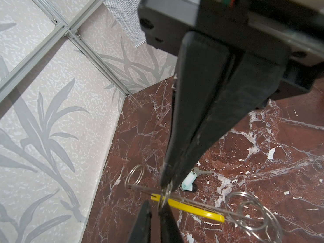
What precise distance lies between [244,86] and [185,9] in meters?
0.041

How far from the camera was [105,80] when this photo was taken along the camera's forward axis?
77.0 cm

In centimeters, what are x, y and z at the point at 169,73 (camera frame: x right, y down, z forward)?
(3.9, -23.2, 76.7)

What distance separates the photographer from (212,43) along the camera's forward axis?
0.066 m

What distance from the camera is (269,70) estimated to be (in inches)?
2.58

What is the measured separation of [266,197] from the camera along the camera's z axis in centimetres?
28.8

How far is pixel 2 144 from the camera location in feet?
1.261

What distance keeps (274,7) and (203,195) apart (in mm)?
353

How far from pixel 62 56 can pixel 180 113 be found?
70.9cm

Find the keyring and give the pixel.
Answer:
(232, 214)

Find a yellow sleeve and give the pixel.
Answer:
(191, 208)

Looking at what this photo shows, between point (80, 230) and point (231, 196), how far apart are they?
0.512 meters

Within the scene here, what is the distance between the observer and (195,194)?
0.357 m

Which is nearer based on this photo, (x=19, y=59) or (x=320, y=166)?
(x=320, y=166)

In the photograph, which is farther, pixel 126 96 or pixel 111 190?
pixel 126 96

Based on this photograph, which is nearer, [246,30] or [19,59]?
[246,30]

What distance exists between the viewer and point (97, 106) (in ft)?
2.258

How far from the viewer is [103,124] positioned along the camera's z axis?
69.2 centimetres

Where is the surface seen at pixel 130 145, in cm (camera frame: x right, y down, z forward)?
(-12.8, 8.9, 58.0)

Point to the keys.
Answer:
(187, 179)
